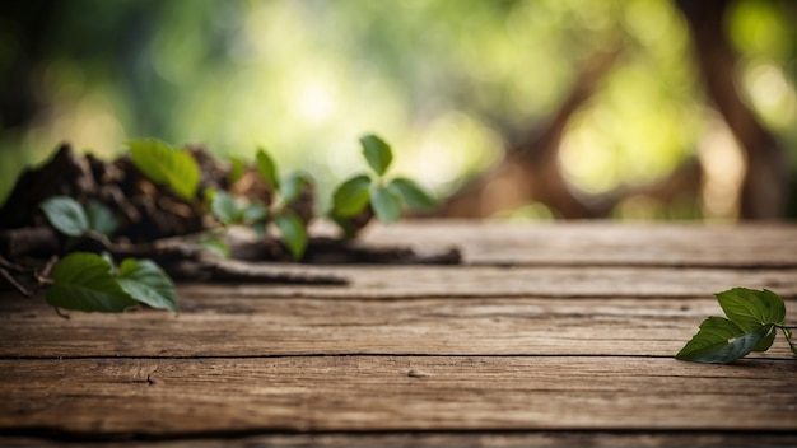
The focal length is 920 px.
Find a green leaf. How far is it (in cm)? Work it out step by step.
Position in the image: (721, 341)
Edges: (675, 355), (772, 327)
Apparent span = √((772 - 675)² + (355 - 327)²) = 101 px
True span ≈ 5.5 cm
Depth = focal length · true span / apparent span = 920 · 5.5 / 101 = 50.1 cm
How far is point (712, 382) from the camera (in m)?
0.478
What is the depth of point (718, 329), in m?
0.505
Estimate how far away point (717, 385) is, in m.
0.475
